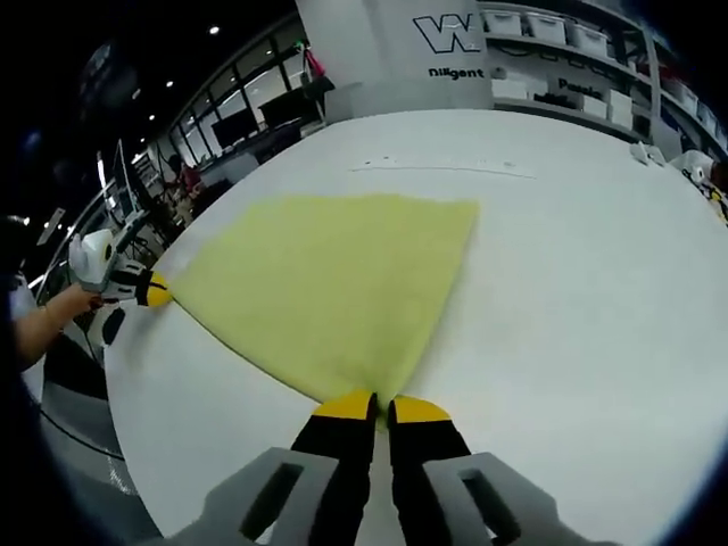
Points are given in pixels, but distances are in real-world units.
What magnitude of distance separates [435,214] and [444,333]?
0.412 ft

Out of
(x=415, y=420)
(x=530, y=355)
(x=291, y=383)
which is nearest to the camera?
(x=415, y=420)

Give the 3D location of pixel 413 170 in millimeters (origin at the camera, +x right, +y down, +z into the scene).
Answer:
(52, -168, 319)

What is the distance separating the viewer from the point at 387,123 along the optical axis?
0.628m

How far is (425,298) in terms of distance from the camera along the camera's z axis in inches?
6.19

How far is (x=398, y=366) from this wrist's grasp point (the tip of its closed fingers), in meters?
0.009

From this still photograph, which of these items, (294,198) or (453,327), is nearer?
(453,327)

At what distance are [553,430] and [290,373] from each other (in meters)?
0.166

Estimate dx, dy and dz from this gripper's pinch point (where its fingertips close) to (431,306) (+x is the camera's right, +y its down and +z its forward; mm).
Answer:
(24, -41, 26)

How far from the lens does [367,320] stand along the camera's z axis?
0.157m

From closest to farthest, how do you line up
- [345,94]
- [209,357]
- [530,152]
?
[209,357], [530,152], [345,94]

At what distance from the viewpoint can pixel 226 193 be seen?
55.9 centimetres

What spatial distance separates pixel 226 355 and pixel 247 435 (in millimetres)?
77

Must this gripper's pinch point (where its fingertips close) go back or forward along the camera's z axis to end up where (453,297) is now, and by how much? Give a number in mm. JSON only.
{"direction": "forward", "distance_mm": 34}

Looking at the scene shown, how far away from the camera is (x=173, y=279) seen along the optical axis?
0.300 metres

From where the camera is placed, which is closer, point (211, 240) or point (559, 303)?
point (559, 303)

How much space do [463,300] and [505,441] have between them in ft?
0.318

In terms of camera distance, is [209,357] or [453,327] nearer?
[453,327]

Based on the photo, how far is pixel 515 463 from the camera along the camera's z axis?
82 mm

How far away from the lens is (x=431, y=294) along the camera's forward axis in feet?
0.522

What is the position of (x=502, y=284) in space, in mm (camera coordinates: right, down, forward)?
(90, 0, 158)

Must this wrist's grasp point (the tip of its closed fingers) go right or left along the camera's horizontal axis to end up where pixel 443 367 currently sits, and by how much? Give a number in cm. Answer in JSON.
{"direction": "right", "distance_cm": 2.7}

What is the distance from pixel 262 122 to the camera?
2969 mm

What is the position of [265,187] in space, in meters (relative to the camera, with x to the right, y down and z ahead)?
(-0.247, -0.216, 0.456)

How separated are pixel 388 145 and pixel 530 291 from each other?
42.7 cm

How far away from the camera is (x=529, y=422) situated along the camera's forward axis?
0.094 m

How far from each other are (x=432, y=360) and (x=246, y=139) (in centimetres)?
300.3
